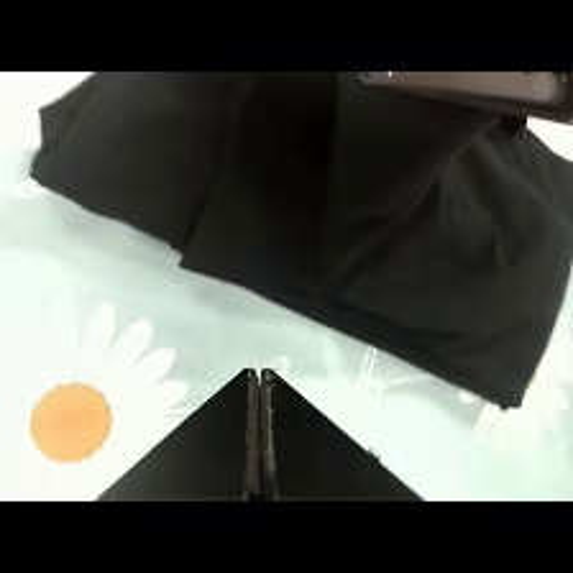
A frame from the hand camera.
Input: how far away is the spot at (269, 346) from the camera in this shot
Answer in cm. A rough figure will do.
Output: Roughly 35 centimetres.
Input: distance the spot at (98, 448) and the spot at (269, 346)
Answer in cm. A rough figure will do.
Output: My estimate is 11 centimetres.
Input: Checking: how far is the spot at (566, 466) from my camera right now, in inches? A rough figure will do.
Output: Approximately 18 inches.
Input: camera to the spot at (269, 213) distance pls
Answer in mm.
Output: It's 349 millimetres away.
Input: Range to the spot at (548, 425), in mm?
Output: About 458 millimetres from the camera.
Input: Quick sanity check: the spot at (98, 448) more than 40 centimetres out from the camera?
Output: No.
